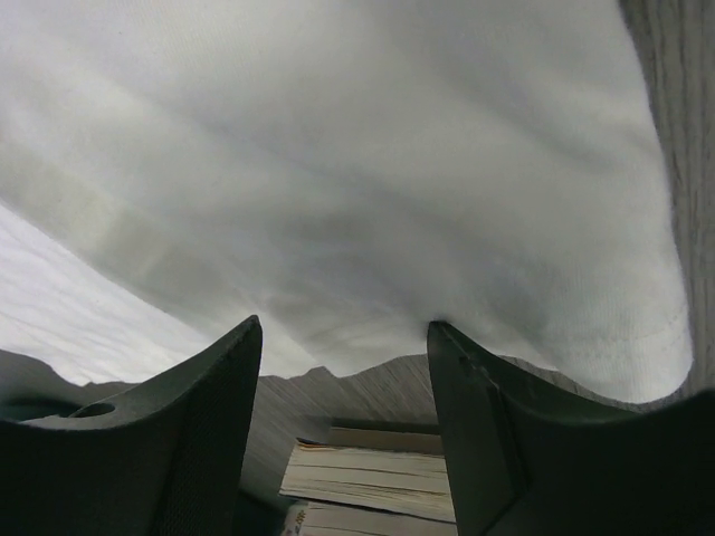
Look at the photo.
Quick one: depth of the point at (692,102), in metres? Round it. 0.08
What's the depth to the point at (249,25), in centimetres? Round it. 8
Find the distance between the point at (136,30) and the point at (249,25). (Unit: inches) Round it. 1
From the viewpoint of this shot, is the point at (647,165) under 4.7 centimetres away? no
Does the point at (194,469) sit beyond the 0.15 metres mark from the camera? no
